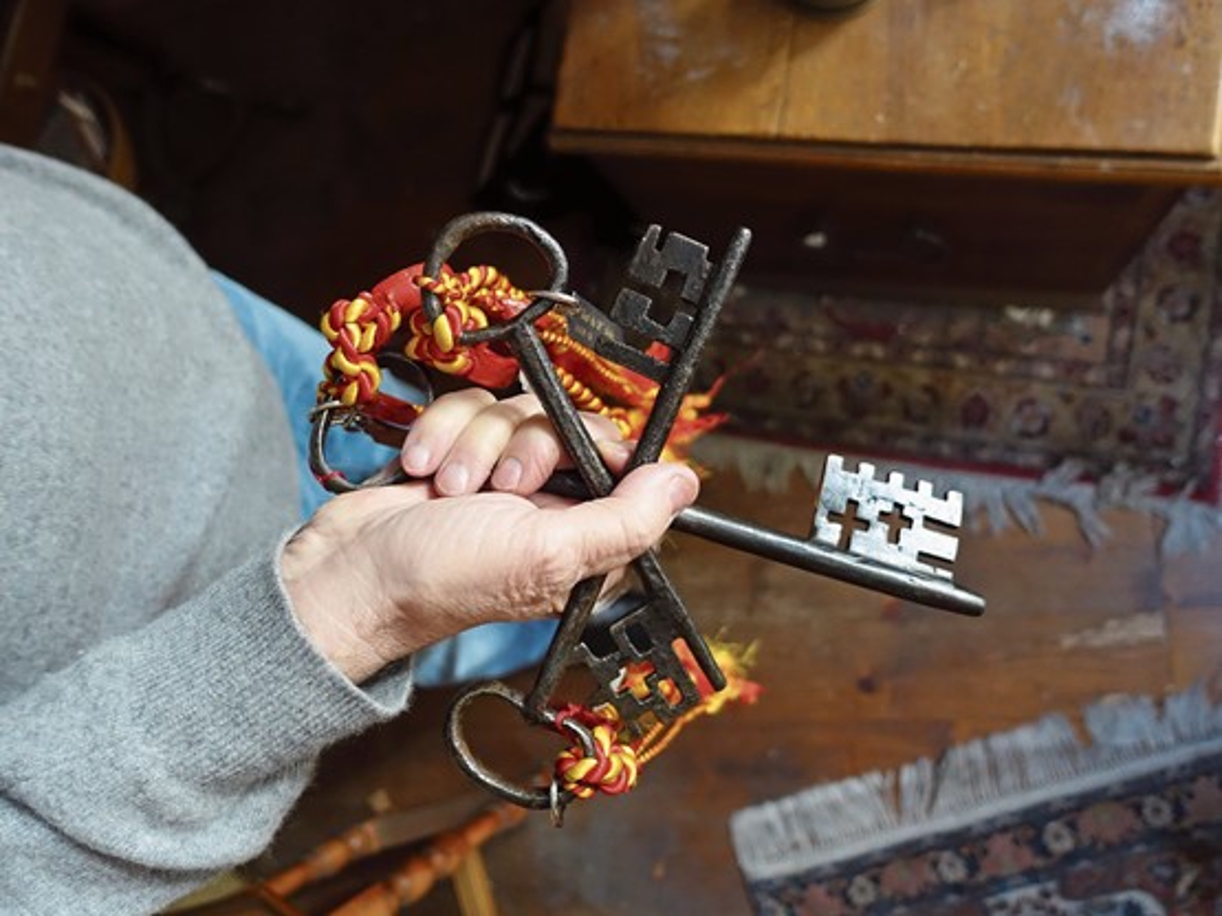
<question>Measure the straight-line distance from the antique key with ornate bit at (659,617) to the woven cord knot at (355,349). [inches]</question>
<answer>The estimated distance from the woven cord knot at (355,349) to the antique key with ornate bit at (659,617) is 6 inches.</answer>
<question>Between the large iron key at (842,549) and the metal ring at (483,227), how far is it? [inches]</question>
<answer>Measured in 3D, the distance from the metal ring at (483,227) to the large iron key at (842,549) is 7 inches.</answer>
<question>Is the antique key with ornate bit at (659,617) further away from the camera than pixel (192,527)?</question>
<answer>No</answer>
<question>How much distance separates the camera from the large iron key at (842,549)? [inches]</question>
<answer>The range from the camera to the large iron key at (842,549) is 24 inches.</answer>
<question>Which is farther out, pixel (166,304) or the metal ring at (483,227)?</question>
<answer>From the camera's viewpoint, the farther of pixel (166,304) and the metal ring at (483,227) is pixel (166,304).</answer>
<question>For this image, is the camera closer to pixel (864,71) or not, when compared with the woven cord knot at (355,349)?</question>
<answer>No</answer>
<question>Say the depth of pixel (320,575). [inches]</question>
<answer>The distance between the lens and pixel (320,575) is 25 inches.</answer>
<question>Find the real distance, not the image one, between pixel (166,304) and pixel (320,575). [inches]</question>
<answer>As the crow flies, pixel (166,304) to pixel (320,575) is 8 inches.</answer>
